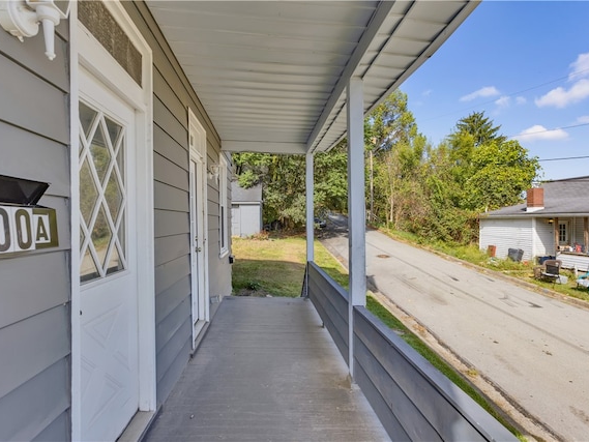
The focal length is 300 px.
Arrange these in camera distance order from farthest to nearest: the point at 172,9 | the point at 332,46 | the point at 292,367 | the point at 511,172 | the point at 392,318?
the point at 511,172 → the point at 392,318 → the point at 292,367 → the point at 332,46 → the point at 172,9

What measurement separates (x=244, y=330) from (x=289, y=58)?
115 inches

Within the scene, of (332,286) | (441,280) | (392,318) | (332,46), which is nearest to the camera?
(332,46)

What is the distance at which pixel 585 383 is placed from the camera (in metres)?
4.07

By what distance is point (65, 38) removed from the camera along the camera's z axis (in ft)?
3.46

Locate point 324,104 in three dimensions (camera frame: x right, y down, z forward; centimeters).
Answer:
(33, -129, 331)

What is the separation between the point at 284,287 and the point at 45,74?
7131 mm

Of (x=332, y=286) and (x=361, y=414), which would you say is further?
(x=332, y=286)

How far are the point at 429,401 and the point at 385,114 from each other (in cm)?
2756

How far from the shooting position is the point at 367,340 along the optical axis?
2079 millimetres

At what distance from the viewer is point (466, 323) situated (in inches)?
238

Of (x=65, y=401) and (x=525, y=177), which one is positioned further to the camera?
(x=525, y=177)

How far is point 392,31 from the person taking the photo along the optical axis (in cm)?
185

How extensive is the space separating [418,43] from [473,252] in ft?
48.8

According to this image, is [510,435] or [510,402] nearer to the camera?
[510,435]

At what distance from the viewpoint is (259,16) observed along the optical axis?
1855 millimetres

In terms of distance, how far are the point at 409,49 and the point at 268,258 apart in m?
10.5

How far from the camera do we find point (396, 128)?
2601 centimetres

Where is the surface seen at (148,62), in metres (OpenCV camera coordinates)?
(-0.93, -1.01, 1.87)

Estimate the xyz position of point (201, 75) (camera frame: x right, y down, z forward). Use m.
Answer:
(-0.84, -1.32, 2.66)

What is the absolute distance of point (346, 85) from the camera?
99.3 inches

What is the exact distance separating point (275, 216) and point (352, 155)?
17.2 metres

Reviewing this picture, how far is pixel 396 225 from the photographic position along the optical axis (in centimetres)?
2015
